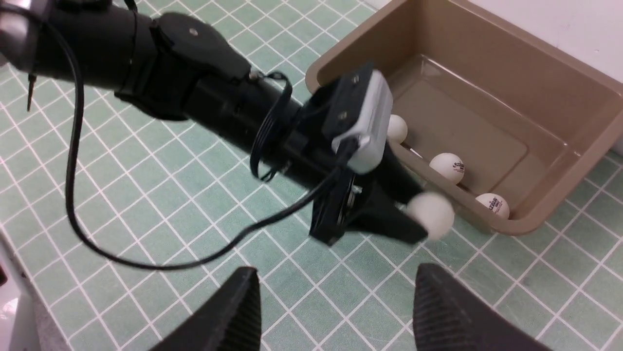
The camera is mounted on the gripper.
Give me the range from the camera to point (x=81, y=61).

27 centimeters

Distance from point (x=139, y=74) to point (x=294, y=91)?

37 centimeters

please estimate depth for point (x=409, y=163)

45 centimeters

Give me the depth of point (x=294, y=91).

65 centimeters

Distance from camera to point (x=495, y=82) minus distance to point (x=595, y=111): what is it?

8 centimeters

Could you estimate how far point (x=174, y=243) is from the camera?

54 centimeters

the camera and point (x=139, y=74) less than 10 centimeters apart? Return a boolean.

False

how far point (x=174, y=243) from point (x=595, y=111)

51 centimeters

